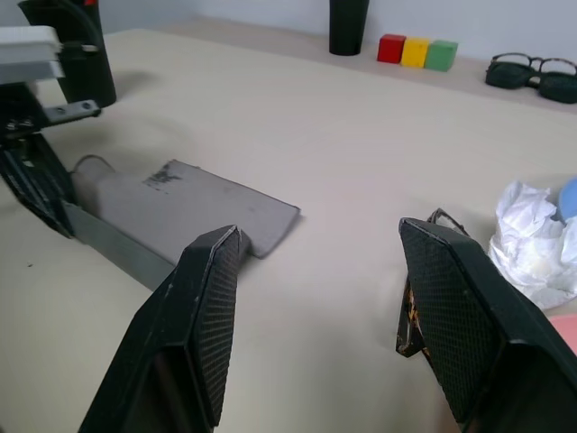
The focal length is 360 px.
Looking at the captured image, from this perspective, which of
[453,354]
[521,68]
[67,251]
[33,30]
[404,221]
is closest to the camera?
[453,354]

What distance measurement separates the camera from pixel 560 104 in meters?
0.513

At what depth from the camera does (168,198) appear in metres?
0.294

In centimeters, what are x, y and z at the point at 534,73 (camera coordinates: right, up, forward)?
(38.3, 21.8, 54.2)

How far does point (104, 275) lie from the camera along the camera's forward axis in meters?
0.243

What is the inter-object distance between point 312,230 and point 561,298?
6.57 inches

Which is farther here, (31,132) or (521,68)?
(521,68)

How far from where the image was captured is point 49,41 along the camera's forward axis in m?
0.200

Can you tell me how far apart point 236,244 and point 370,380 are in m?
0.134

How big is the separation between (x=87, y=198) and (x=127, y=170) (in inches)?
2.91

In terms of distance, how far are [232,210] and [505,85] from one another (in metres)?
0.520

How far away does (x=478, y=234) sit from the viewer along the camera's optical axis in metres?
0.284

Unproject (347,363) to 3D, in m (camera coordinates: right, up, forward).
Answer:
(0.034, -0.082, 0.195)

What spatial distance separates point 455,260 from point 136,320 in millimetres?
63

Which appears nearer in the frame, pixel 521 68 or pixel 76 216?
pixel 76 216

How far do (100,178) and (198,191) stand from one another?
3.17 inches

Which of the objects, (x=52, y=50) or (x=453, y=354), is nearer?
(x=453, y=354)

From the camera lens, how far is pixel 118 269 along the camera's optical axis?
248 mm

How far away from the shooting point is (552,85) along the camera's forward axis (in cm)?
52.0

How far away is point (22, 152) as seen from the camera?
0.776ft

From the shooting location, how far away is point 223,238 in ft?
0.280

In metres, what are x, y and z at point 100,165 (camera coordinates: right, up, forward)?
(-0.160, 0.043, 0.303)

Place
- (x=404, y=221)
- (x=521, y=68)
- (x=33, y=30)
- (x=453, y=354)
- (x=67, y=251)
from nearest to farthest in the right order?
1. (x=453, y=354)
2. (x=404, y=221)
3. (x=33, y=30)
4. (x=67, y=251)
5. (x=521, y=68)
